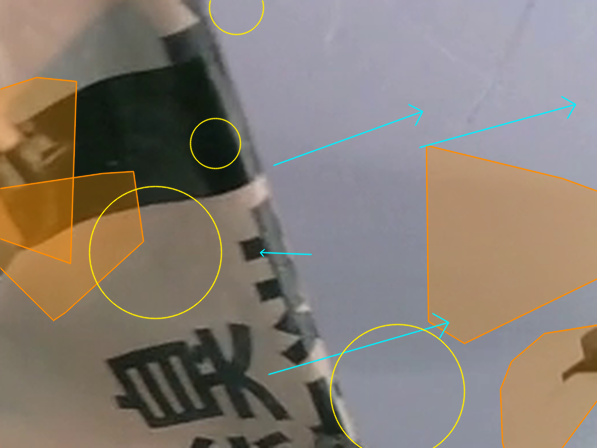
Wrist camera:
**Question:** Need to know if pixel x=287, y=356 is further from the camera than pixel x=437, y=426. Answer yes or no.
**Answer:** no

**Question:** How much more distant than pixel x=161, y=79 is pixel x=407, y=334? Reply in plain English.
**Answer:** About 0.614 m further away.

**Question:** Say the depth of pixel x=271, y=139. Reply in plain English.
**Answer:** Estimated at 0.675 m.

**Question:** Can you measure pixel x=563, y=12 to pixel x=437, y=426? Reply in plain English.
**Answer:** Around 0.299 m.

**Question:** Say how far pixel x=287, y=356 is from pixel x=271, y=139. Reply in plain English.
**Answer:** Around 0.541 m.

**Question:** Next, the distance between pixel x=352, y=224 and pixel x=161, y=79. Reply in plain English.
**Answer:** Best guess: 0.582 m.

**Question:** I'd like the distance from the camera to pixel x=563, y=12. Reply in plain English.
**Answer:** I'd estimate 0.654 m.

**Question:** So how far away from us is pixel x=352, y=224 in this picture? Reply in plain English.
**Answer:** Roughly 0.702 m.

